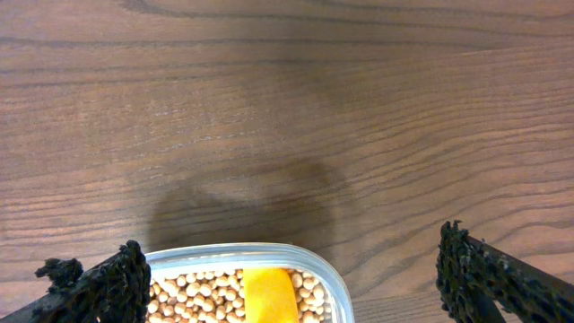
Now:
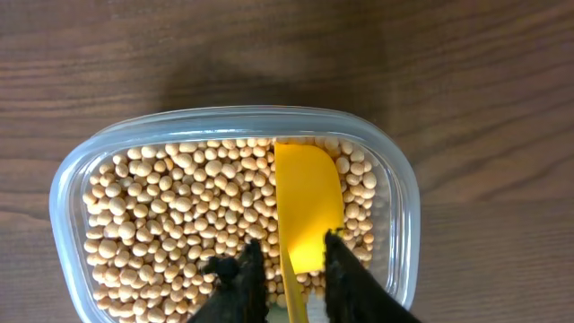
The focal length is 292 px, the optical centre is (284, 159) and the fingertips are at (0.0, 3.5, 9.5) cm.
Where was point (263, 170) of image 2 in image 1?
[233, 285]
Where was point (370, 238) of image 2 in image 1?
out of view
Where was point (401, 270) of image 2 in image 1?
out of view
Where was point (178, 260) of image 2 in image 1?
out of view
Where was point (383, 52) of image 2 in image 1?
[325, 178]
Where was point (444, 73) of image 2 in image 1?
[373, 191]
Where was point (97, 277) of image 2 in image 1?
out of view
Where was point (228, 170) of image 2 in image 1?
[205, 290]
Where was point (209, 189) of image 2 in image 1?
[189, 307]
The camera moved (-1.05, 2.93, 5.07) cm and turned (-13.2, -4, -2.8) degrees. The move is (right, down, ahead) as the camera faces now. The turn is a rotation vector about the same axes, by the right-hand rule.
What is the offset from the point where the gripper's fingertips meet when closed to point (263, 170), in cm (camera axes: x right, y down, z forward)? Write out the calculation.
In image 1: (233, 285)
Lens distortion: small
With the camera's turn undone = (233, 285) rotated by (13.2, 4, 2.8) degrees = (252, 209)
Shift in y = 209 - 170 = 39 px
Pixels from centre = 209 - 159 = 50 px
Depth = (focal length * move down - pixels from centre * move ahead) / shift = (292 * 2.93 - 50 * 5.07) / 39 = (855.56 - 253.5) / 39 = 602.06 / 39 = 15.4 cm
Right of the camera = (x - centre x) * depth / focal length = (263 - 284) * 15.4 / 292 = -1.1 cm
Down from the camera = (y - centre y) * depth / focal length = (170 - 159) * 15.4 / 292 = 0.6 cm
From the fingertips = (right, down, depth) - fingertips = (-1.1, 0.6, 15.4) - (0.0, 3.5, 9.5) = (-1.1, -2.9, 5.9) cm
Would the fingertips close on that exact spot? no
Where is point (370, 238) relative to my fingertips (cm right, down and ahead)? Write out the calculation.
In image 1: out of view, so can't triangulate
Depth by eye ≈ 15.0 cm
Right of the camera = (x - centre x) * depth / focal length = (370 - 284) * 15.0 / 292 = 4.4 cm
Down from the camera = (y - centre y) * depth / focal length = (238 - 159) * 15.0 / 292 = 4.1 cm
From the fingertips = (right, down, depth) - fingertips = (4.4, 4.1, 15.0) - (0.0, 3.5, 9.5) = (4.4, 0.6, 5.5) cm
Would the fingertips close on that exact spot? no
